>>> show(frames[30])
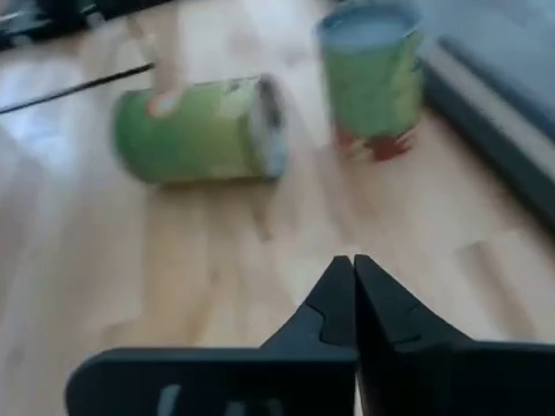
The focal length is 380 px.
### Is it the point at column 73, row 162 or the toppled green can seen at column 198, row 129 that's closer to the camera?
The toppled green can seen at column 198, row 129 is closer.

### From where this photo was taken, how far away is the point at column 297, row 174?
Roughly 28.0 centimetres from the viewpoint.

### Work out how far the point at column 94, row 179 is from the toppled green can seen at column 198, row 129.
roughly 14.1 centimetres

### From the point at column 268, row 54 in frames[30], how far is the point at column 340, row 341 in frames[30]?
They're about 40.7 centimetres apart.

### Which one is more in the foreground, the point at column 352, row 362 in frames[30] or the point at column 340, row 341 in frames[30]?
The point at column 352, row 362 in frames[30], it seems.

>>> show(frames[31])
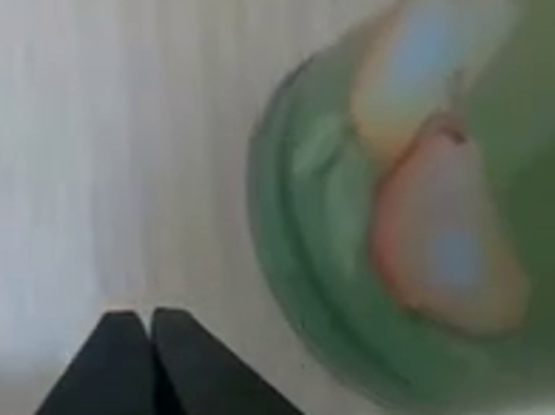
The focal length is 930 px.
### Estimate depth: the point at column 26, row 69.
Its depth is about 13.8 centimetres.

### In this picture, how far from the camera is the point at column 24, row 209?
About 13.2 centimetres from the camera.

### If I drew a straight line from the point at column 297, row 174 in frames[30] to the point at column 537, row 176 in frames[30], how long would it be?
Around 15.6 centimetres.

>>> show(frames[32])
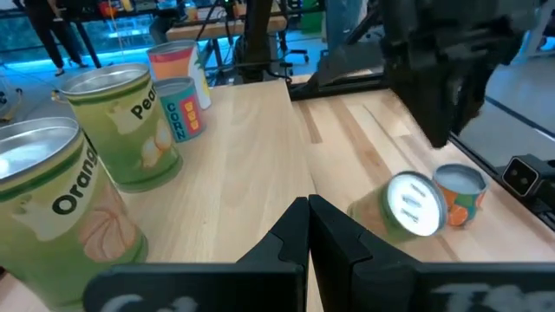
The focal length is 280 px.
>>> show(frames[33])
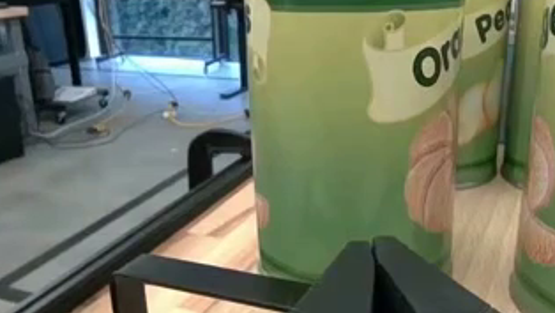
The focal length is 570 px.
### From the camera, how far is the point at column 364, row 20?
I'd say 14.6 centimetres.

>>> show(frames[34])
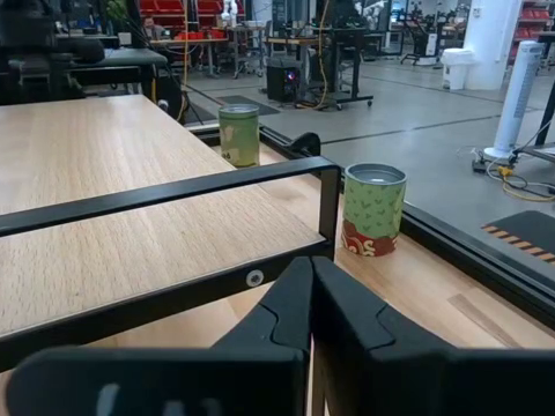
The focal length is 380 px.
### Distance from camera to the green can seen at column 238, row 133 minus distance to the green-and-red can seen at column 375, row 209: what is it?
by 25.0 centimetres

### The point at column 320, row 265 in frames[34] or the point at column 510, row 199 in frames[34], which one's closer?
It's the point at column 320, row 265 in frames[34].

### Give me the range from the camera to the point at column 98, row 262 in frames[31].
About 13.5 centimetres.

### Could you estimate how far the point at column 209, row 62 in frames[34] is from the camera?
Depth: 573.9 centimetres.

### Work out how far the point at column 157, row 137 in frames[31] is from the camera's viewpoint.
14.6 centimetres from the camera.

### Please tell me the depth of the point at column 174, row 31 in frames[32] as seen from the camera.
It's roughly 180.7 centimetres from the lens.

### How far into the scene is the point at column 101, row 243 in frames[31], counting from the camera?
Depth: 13.6 centimetres.

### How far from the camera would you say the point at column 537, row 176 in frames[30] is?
It's about 21.2 centimetres away.

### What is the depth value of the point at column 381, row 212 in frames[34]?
About 38.4 centimetres from the camera.

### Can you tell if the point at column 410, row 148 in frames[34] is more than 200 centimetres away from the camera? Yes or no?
Yes

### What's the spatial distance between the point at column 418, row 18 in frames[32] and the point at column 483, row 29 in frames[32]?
Roughly 4.9 centimetres.

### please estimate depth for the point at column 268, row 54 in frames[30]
I'd estimate 41.9 centimetres.

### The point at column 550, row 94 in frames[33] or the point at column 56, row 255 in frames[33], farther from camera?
The more distant is the point at column 56, row 255 in frames[33].

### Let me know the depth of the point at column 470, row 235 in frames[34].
The camera is 225.6 centimetres from the point at column 470, row 235 in frames[34].

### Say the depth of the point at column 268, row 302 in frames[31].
14.8 centimetres from the camera.

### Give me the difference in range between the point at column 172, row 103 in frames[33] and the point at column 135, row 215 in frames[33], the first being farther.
My estimate is 197.0 centimetres.

